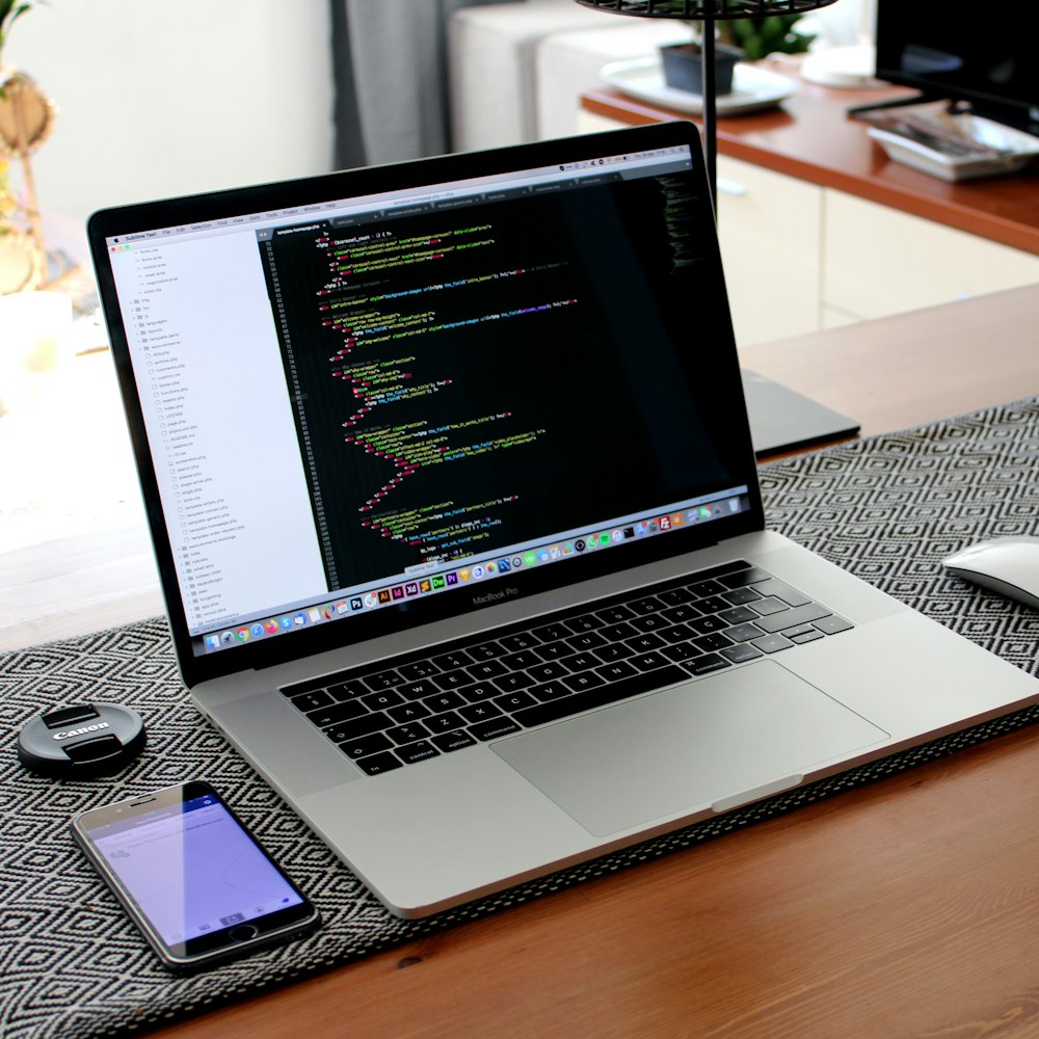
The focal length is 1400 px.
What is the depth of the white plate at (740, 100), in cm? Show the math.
Edge pixels: (599, 76), (797, 88)
True size across the line of sight ≈ 36.8 cm
Size in the image = √((797 − 599)² + (88 − 76)²) = 198 px
Depth = focal length × true size ÷ size in the image = 1400 × 36.8 ÷ 198 = 260.2 cm
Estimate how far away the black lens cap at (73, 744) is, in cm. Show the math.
Edge pixels: (16, 751), (145, 730)
True size across the line of sight ≈ 7.0 cm
Size in the image = √((145 − 16)² + (751 − 730)²) = 131 px
Depth = focal length × true size ÷ size in the image = 1400 × 7.0 ÷ 131 = 74.8 cm
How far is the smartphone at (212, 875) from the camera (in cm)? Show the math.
Edge pixels: (73, 822), (320, 922)
True size across the line of sight ≈ 12.3 cm
Size in the image = √((320 − 73)² + (922 − 822)²) = 266 px
Depth = focal length × true size ÷ size in the image = 1400 × 12.3 ÷ 266 = 64.7 cm
